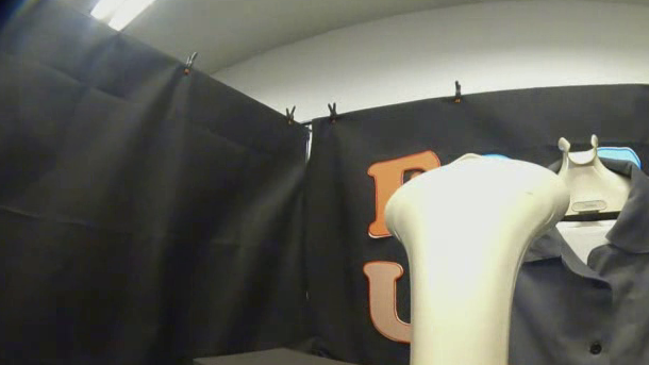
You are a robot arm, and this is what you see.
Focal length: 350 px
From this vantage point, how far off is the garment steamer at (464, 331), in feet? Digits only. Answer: 0.3
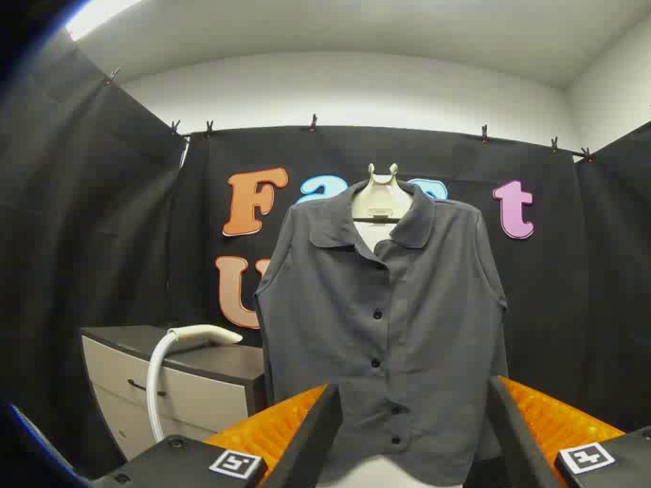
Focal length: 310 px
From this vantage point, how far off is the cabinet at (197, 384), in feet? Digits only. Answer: 1.7
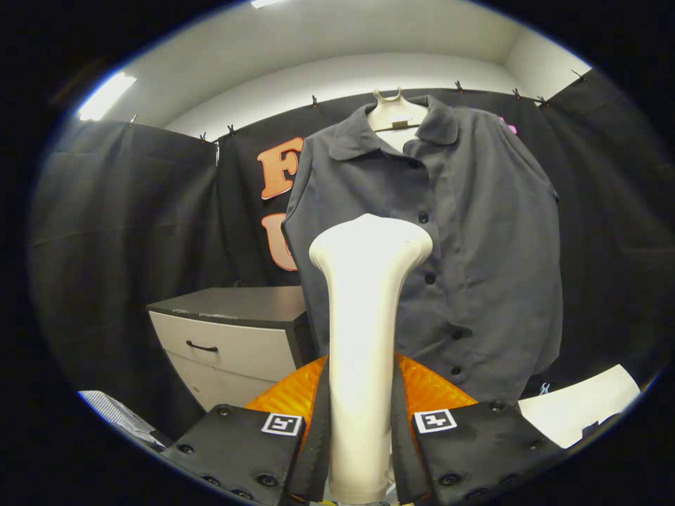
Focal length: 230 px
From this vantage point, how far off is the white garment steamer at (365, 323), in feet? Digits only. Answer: 0.4
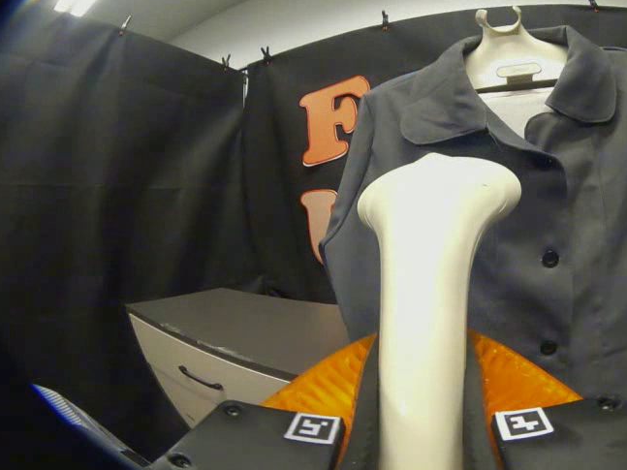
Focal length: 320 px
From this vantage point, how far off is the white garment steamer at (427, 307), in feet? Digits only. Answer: 0.4
